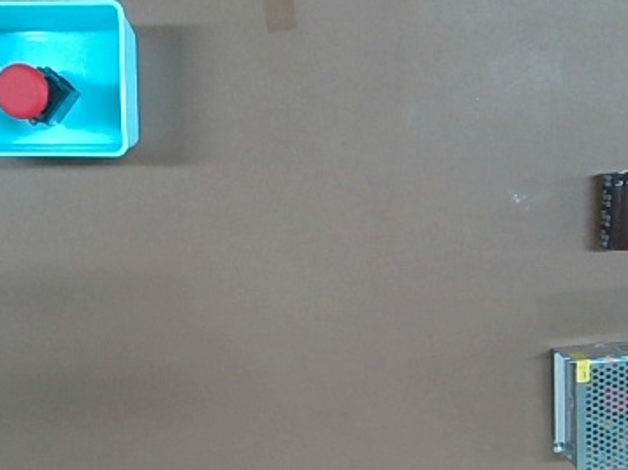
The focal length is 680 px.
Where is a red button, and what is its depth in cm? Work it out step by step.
Pixel: (21, 86)
Edge pixels: (21, 64), (21, 118)
Span in pixels = 118 − 64 = 54 px
True span ≈ 3.8 cm
Depth = focal length × true span ÷ span in pixels = 680 × 3.8 ÷ 54 = 47.9 cm
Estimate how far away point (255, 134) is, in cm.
55.7
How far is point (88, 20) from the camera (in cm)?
51.4
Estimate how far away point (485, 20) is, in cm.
53.1
